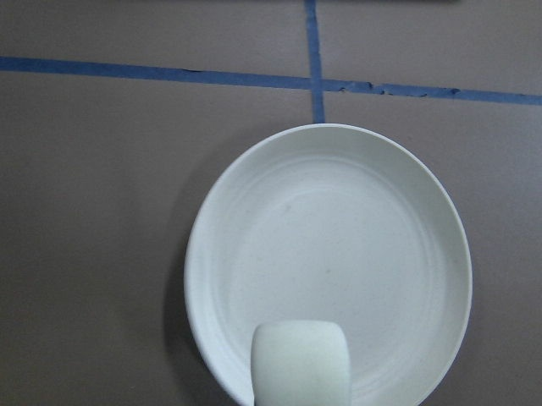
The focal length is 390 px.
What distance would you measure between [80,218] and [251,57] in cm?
17.1

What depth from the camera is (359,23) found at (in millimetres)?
336

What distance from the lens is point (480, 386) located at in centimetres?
30.1

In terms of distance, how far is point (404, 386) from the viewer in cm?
26.7

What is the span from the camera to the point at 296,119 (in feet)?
0.998

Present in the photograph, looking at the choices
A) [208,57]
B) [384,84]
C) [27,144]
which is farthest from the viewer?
[384,84]

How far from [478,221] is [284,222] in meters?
0.171

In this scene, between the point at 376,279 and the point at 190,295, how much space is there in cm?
13.7

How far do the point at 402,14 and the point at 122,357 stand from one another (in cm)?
35.3

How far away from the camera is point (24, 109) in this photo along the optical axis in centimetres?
25.7

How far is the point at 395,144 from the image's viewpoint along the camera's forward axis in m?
0.287

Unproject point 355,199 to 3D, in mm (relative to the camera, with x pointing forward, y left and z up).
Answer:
(299, -64, 5)

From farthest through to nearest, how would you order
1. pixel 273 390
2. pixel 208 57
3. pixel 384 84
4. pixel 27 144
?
1. pixel 384 84
2. pixel 208 57
3. pixel 27 144
4. pixel 273 390

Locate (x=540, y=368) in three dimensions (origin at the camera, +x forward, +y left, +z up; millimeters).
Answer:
(317, -218, -132)

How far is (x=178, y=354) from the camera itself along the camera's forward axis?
25.2 centimetres

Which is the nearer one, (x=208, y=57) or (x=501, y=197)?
(x=208, y=57)

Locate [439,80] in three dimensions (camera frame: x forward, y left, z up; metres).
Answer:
(0.346, -0.148, 0.110)

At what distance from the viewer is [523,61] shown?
14.81 inches

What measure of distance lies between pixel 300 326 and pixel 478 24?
1.189ft

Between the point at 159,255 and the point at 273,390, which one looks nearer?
the point at 273,390

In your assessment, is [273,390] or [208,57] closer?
[273,390]

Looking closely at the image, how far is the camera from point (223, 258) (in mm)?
261

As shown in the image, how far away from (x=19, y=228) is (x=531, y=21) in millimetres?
483
